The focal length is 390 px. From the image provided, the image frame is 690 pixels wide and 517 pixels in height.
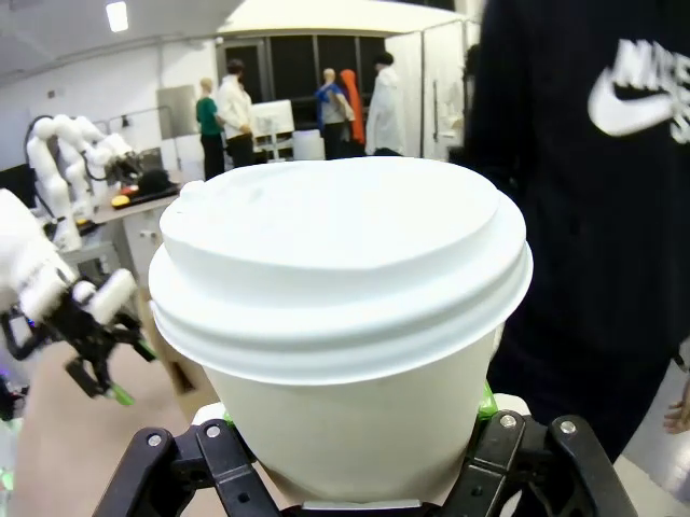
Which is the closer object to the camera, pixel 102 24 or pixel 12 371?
pixel 12 371

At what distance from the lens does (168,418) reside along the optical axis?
556 mm

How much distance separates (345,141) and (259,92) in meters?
1.843

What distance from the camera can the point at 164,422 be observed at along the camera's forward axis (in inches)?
21.50

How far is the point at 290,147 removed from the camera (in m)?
5.201

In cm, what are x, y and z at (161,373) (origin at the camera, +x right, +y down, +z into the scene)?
(-34.5, 19.8, 66.3)

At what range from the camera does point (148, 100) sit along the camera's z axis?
17.163 feet

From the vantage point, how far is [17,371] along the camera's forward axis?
1.763m

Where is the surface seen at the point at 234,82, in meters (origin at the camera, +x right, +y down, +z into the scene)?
(-1.215, -2.033, 3.867)

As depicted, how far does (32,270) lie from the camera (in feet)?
1.244

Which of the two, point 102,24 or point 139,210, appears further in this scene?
point 102,24

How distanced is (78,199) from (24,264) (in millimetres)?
2538

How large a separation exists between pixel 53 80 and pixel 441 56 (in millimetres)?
5632

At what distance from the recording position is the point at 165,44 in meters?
5.022

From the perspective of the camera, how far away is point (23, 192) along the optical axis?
7.235 feet

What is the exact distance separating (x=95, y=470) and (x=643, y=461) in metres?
1.841

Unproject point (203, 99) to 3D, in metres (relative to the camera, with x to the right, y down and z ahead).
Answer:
(-1.737, -2.057, 4.294)

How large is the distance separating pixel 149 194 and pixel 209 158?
275.1 cm

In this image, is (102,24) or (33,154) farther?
(102,24)

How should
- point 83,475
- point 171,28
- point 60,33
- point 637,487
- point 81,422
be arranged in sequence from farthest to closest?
point 171,28, point 60,33, point 637,487, point 81,422, point 83,475

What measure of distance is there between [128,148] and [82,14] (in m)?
2.911

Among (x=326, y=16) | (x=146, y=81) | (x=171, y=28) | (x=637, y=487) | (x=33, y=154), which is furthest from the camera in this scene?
(x=326, y=16)

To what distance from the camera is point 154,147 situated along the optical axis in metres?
5.551
